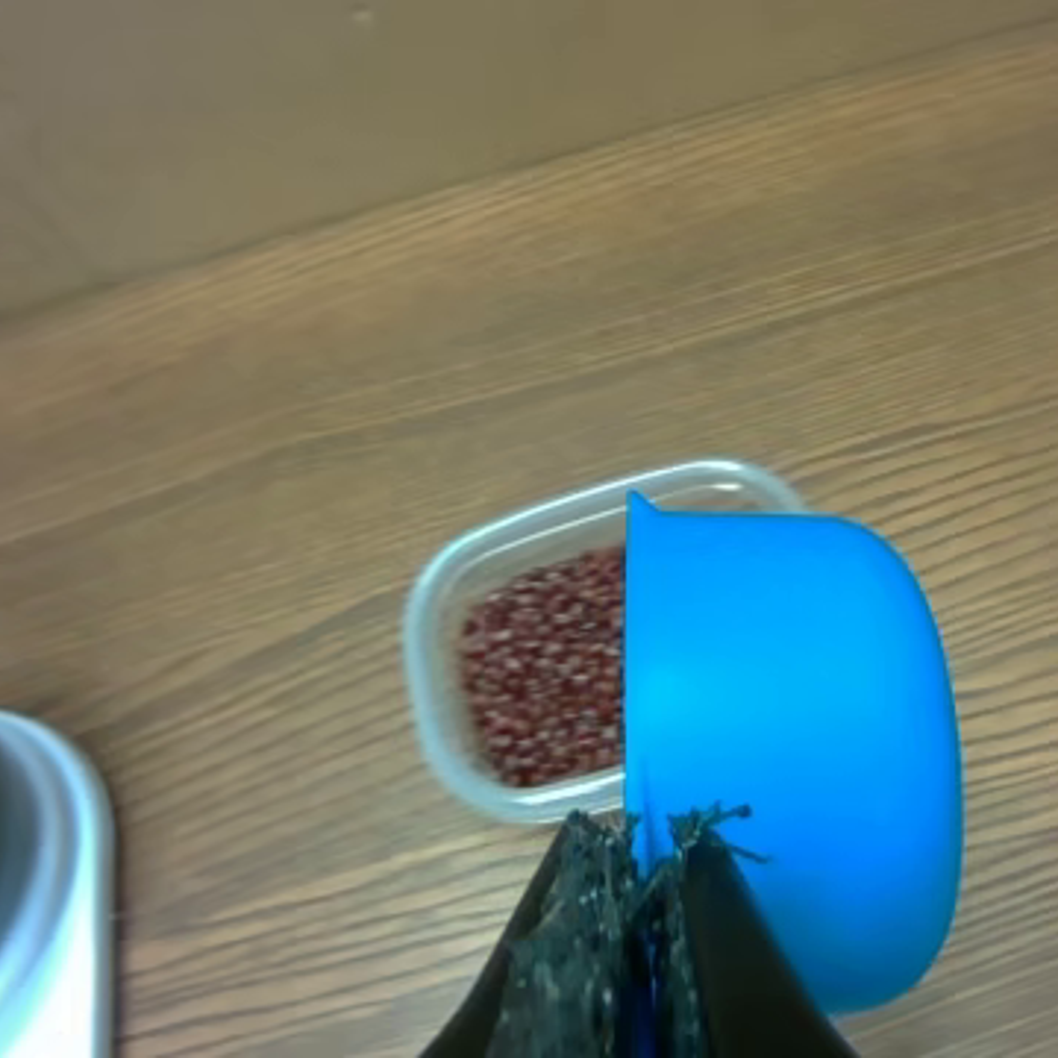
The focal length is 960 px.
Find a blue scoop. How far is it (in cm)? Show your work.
Position in the image: (786, 665)
Opposite edges: (627, 752), (959, 752)
Size in the image = 959 - 627 = 332 px
Real size ≈ 3.6 cm
Depth = focal length × real size / size in the image = 960 × 3.6 / 332 = 10.4 cm
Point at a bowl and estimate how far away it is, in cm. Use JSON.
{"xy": [565, 527], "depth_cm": 38.0}
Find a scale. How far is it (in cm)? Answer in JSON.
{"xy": [16, 1000], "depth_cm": 35.1}
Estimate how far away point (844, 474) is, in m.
0.450
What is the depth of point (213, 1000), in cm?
36.8
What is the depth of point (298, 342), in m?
0.523
